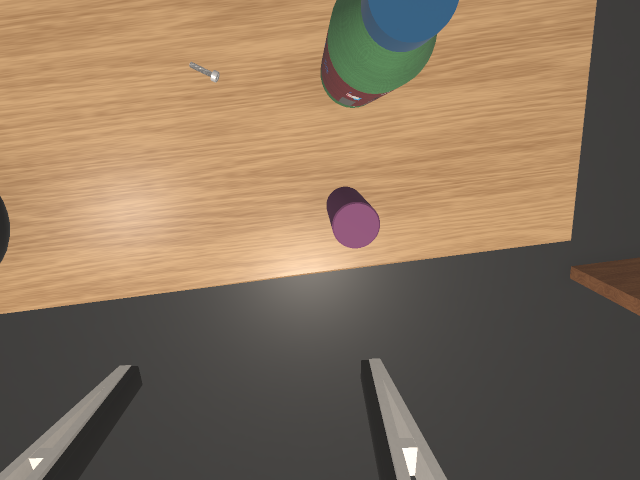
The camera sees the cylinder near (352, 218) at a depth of 206 millimeters.
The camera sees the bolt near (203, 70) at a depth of 234 millimeters.
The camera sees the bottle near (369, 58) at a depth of 134 millimeters.
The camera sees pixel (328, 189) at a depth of 267 millimeters.
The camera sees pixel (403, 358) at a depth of 1333 millimeters.
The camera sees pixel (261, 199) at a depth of 268 millimeters.
